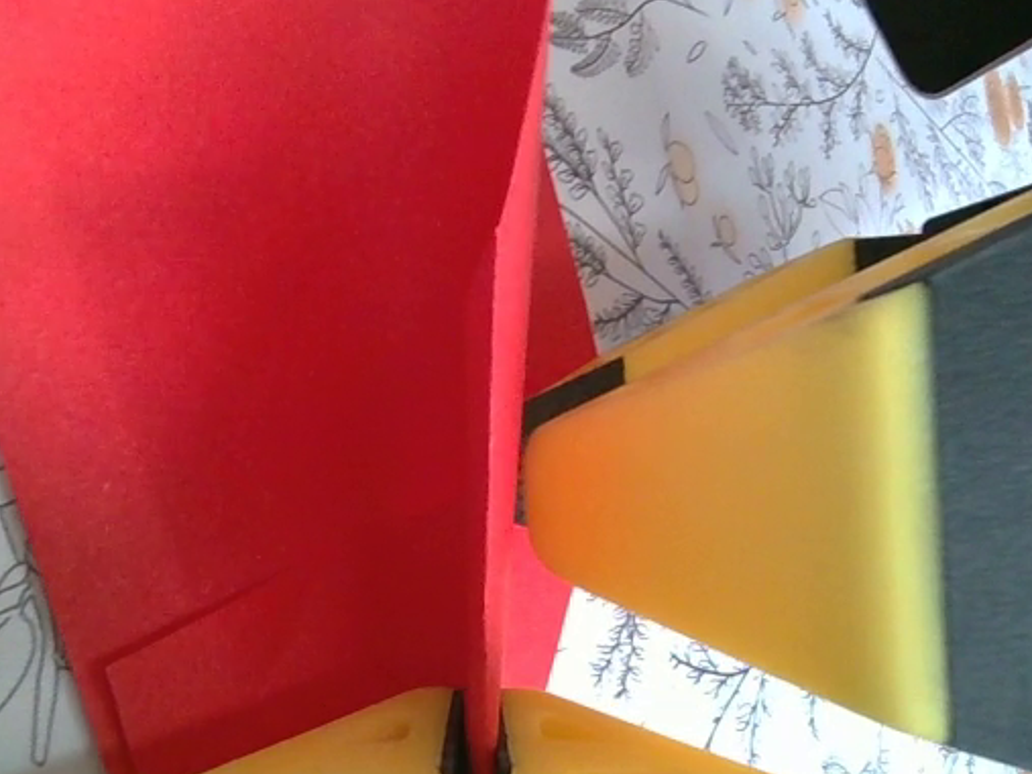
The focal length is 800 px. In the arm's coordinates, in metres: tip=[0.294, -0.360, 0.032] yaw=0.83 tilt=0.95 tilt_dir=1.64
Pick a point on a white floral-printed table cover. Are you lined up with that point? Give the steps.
White floral-printed table cover: at (733, 125)
Going straight down, the gripper lands at: (478, 721)
Gap right in the image ≈ 0.094 m
Gap up in the image ≈ 0.118 m
Image right, in the arm's axes = (cos(yaw), sin(yaw)) = (cos(0.83), sin(0.83)) = (0.675, 0.738)
Image up, in the arm's axes = (-sin(yaw), cos(yaw)) = (-0.738, 0.675)
Move = gap right × image right + gap up × image up = 0.094 × (0.675, 0.738) + 0.118 × (-0.738, 0.675) = (-0.024, 0.149) m
Target = tip + move = (0.294, -0.360) + (-0.024, 0.149) = (0.270, -0.211) m
Distance to move = √((-0.024)² + 0.149²) = 0.151 m
Lined up (within 0.02 m)? 0.151 ≥ 0.02, so no
